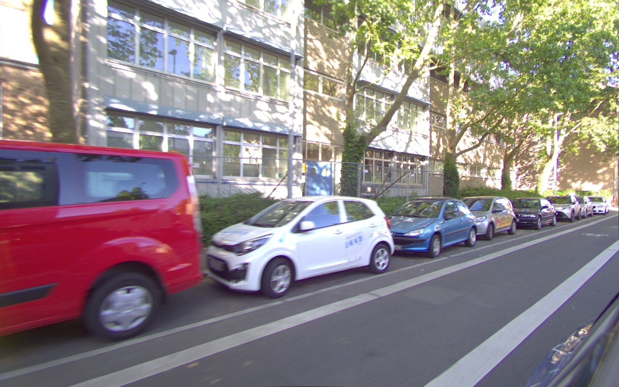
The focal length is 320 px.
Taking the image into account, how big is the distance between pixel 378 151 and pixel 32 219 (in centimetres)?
2108

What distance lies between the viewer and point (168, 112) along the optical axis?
38.3 feet

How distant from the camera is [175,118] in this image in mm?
12390

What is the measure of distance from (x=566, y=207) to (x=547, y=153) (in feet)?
76.4

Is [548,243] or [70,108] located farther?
[548,243]

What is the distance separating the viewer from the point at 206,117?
12664 mm

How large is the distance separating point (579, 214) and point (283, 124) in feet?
61.6

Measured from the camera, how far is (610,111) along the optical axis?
33.2 metres

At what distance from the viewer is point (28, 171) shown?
287cm

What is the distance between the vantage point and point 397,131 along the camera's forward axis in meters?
21.8

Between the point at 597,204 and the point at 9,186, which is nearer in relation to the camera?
the point at 9,186

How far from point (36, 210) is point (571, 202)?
2376 cm

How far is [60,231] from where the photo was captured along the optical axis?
301 cm

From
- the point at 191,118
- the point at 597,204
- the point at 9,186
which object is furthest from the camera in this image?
the point at 597,204

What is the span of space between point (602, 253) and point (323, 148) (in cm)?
1487

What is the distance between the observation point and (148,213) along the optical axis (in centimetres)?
357

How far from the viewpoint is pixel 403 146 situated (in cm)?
2194

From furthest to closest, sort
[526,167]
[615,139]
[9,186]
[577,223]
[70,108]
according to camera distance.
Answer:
[526,167]
[615,139]
[577,223]
[70,108]
[9,186]

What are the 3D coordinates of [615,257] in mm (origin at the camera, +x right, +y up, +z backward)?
(7280, -1521, -7499)

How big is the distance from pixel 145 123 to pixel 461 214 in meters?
11.0

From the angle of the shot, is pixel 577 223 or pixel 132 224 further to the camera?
pixel 577 223

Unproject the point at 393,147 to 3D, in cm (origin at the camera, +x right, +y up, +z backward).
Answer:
(575, 263, -2085)

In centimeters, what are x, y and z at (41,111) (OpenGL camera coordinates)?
(-1479, 420, -1793)
